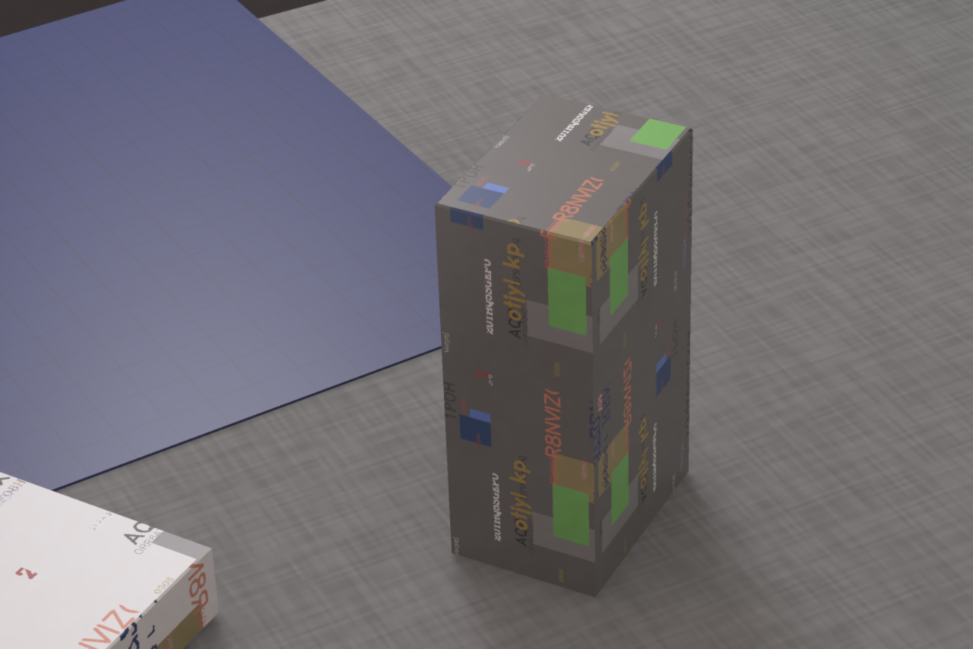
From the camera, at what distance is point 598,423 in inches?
40.27

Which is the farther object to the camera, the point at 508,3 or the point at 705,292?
the point at 508,3

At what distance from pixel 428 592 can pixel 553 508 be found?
0.06 meters

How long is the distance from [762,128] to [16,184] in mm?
359

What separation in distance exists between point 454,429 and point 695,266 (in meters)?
0.23

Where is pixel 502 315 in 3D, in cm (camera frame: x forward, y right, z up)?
(101.1, 0.6, 0.3)

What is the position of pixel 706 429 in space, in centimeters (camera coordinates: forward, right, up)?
(115.2, 9.1, -4.3)

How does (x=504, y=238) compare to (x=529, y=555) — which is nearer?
(x=504, y=238)

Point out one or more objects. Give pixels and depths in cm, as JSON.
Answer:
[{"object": "box", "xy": [566, 340], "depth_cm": 100.3}]

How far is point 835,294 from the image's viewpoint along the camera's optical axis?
123.0cm

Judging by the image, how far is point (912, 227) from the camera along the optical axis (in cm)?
127.3

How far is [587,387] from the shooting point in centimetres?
101.0

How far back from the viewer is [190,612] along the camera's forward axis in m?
1.04

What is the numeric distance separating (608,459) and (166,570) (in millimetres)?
169

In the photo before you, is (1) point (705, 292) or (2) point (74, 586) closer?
(2) point (74, 586)

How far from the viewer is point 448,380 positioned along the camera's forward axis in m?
1.04

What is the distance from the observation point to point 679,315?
1073 millimetres

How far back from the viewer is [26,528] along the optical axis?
105.7cm
